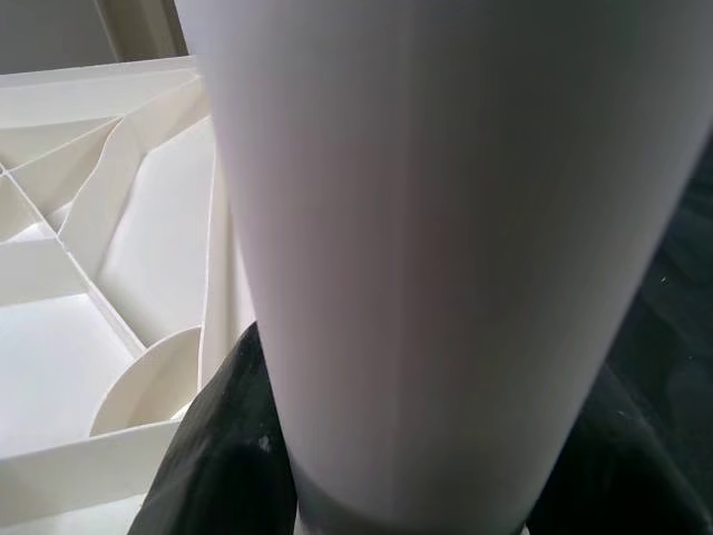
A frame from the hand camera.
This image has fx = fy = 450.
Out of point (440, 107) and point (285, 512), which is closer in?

point (440, 107)

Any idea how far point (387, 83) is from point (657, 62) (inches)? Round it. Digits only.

1

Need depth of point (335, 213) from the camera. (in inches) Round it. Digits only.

2

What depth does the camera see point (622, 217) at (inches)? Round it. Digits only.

2

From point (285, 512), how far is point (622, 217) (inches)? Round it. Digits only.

2

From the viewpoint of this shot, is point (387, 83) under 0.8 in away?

no

